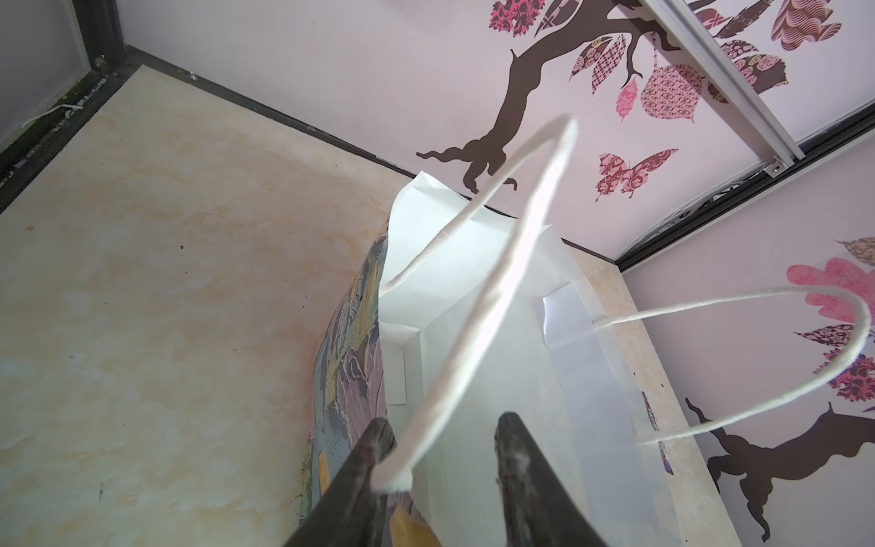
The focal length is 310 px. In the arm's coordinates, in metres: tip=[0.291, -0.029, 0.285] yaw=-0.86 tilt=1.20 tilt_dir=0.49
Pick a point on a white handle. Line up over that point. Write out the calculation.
White handle: at (393, 472)
Going straight down, the gripper lands at: (294, 498)
Error right in the picture ~ -0.015 m (measured in the arm's xy plane; from this camera angle, the point appears right of the landing spot)
Error up in the picture ~ -0.010 m (measured in the arm's xy plane; from this camera angle, the point appears above the landing spot)
Picture right, in the arm's axes = (cos(yaw), sin(yaw)) = (cos(-0.86), sin(-0.86)) = (0.652, -0.758)
Picture up, in the arm's axes = (-sin(yaw), cos(yaw)) = (0.758, 0.652)
Move = error right * picture right + error up * picture up = -0.015 * (0.652, -0.758) + (-0.010) * (0.758, 0.652) = (-0.017, 0.005) m
Target = tip + move = (0.291, -0.029) + (-0.017, 0.005) = (0.274, -0.024) m
Distance to move = sqrt((-0.017)**2 + 0.005**2) = 0.018 m
Lined up to begin with (within 0.02 m)? 0.018 < 0.02, so yes
